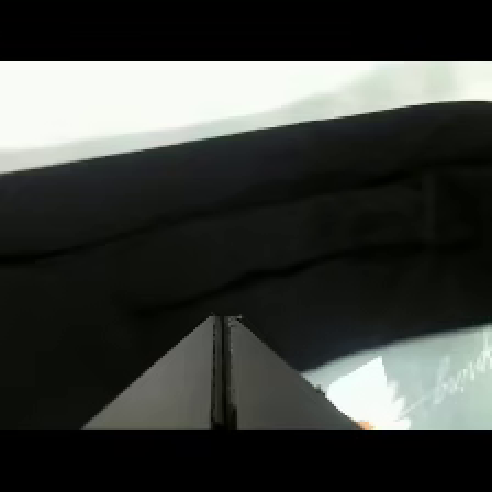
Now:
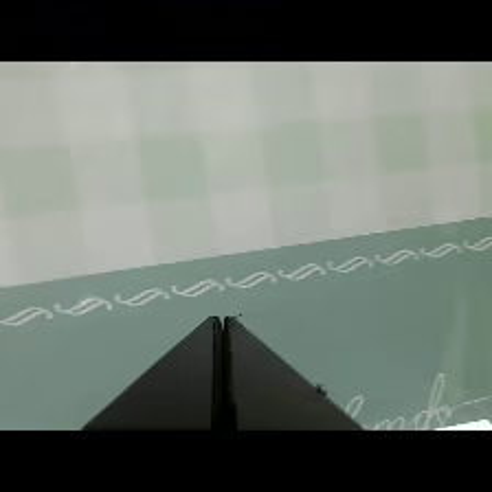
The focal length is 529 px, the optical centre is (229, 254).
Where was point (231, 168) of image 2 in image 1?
out of view
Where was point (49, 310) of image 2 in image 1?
out of view
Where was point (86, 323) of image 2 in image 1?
out of view
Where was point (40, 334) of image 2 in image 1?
out of view
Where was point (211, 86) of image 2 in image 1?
out of view
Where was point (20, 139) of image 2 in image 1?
out of view
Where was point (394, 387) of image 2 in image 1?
out of view
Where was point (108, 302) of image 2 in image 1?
out of view
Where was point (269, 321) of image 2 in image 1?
out of view
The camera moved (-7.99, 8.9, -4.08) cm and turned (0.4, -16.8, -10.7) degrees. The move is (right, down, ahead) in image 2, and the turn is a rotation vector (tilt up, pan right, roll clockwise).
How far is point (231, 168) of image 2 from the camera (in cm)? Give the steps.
Same point in image 1: out of view, so can't triangulate
Estimated depth ≈ 33.4 cm
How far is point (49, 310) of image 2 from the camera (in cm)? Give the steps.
Same point in image 1: out of view, so can't triangulate
Estimated depth ≈ 31.2 cm
